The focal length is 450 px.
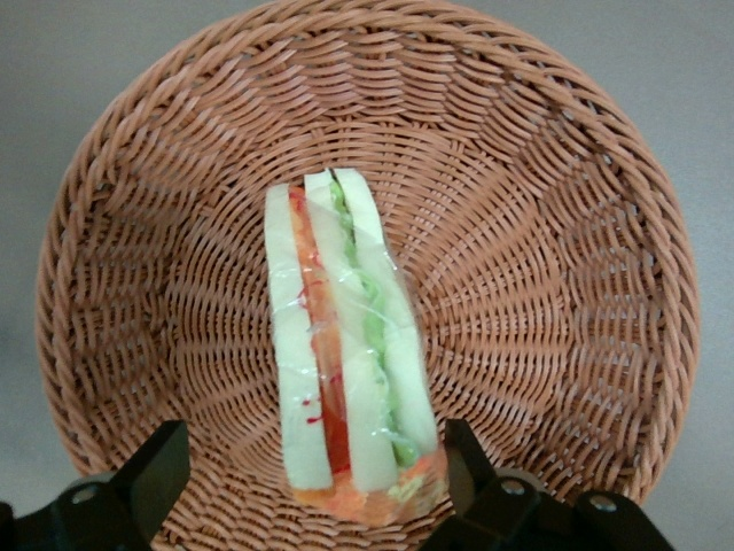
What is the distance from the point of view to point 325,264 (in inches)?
6.71

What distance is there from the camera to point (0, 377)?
0.271 m

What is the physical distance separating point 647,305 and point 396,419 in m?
0.131

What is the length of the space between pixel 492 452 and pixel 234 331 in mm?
155

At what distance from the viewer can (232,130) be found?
0.695 feet

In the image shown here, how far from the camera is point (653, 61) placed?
219 millimetres

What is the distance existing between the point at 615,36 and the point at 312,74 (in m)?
0.151

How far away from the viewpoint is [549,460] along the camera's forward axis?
0.227 meters

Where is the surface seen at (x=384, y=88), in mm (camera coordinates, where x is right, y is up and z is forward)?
(7, 89, 205)

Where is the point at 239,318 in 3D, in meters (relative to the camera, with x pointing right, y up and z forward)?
(-0.070, -0.020, 0.238)

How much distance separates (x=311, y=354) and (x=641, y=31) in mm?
223

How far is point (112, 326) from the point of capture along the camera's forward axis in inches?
8.73

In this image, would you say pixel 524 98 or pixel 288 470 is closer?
pixel 288 470

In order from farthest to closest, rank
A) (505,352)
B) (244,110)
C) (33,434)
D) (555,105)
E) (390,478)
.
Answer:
(33,434)
(505,352)
(244,110)
(555,105)
(390,478)

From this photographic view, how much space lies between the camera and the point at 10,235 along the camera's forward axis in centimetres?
25.6

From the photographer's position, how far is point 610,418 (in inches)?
8.18

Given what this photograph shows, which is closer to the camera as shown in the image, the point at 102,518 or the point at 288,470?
the point at 102,518

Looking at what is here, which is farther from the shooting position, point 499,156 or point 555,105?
point 499,156

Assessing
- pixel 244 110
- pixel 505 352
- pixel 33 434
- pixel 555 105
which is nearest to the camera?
pixel 555 105

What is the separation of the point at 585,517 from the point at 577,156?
0.147 meters

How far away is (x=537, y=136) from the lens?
0.639 feet

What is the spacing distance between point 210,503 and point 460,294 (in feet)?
0.567

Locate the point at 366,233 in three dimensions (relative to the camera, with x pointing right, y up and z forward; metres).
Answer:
(-0.002, 0.020, 0.185)
